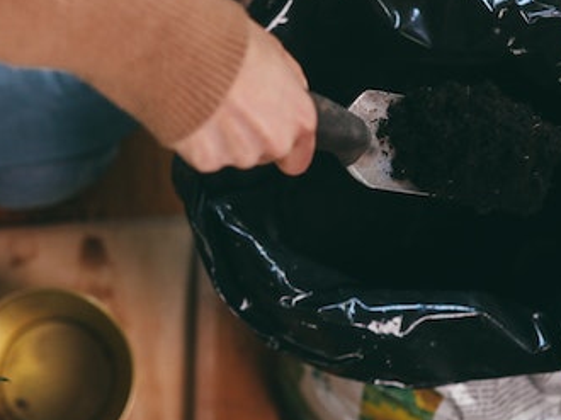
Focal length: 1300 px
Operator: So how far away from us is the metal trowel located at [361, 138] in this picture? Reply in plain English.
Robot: It's roughly 85.8 centimeters from the lens.
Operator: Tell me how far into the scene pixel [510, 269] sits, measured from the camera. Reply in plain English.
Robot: Roughly 94.2 centimeters from the viewpoint.
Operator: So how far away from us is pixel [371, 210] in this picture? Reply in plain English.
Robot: Depth: 96.6 centimeters.
